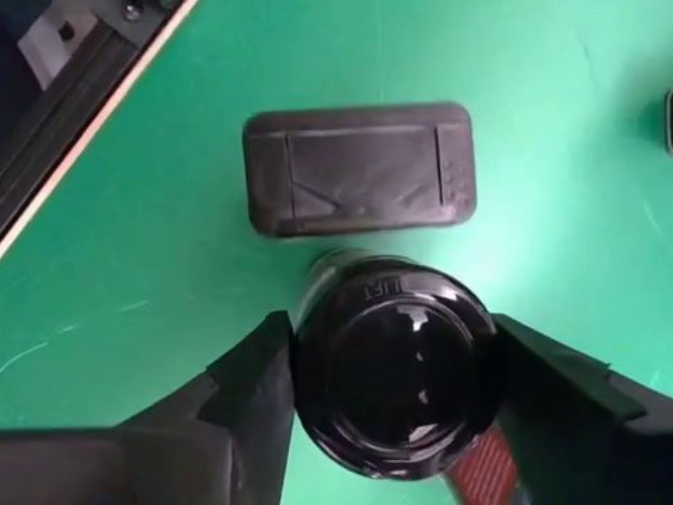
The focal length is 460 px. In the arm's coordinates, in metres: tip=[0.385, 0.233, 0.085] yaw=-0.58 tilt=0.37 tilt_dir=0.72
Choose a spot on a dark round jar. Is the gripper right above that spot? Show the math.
Dark round jar: at (396, 361)
Going straight down, the gripper lands at: (395, 332)
Error right in the picture ≈ -0.004 m
Error up in the picture ≈ -0.004 m
Picture right, in the arm's axes = (cos(yaw), sin(yaw)) = (cos(-0.58), sin(-0.58)) = (0.836, -0.548)
Picture up, in the arm's axes = (-sin(yaw), cos(yaw)) = (0.548, 0.836)
Move = error right × picture right + error up × picture up = -0.004 × (0.836, -0.548) + (-0.004) × (0.548, 0.836) = (-0.006, -0.001) m
Target = tip + move = (0.385, 0.233) + (-0.006, -0.001) = (0.379, 0.232) m
Distance to move = √((-0.006)² + (-0.001)²) = 0.006 m
Lined up (within 0.02 m)? 0.006 < 0.02, so yes
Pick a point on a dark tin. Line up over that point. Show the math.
Dark tin: at (358, 170)
Going straight down, the gripper lands at: (395, 332)
Error right in the picture ≈ -0.009 m
Error up in the picture ≈ 0.037 m
Picture right, in the arm's axes = (cos(yaw), sin(yaw)) = (cos(-0.58), sin(-0.58)) = (0.836, -0.548)
Picture up, in the arm's axes = (-sin(yaw), cos(yaw)) = (0.548, 0.836)
Move = error right × picture right + error up × picture up = -0.009 × (0.836, -0.548) + 0.037 × (0.548, 0.836) = (0.013, 0.036) m
Target = tip + move = (0.385, 0.233) + (0.013, 0.036) = (0.398, 0.269) m
Distance to move = √(0.013² + 0.036²) = 0.038 m
Lined up before the move (within 0.02 m)? 0.038 ≥ 0.02, so no
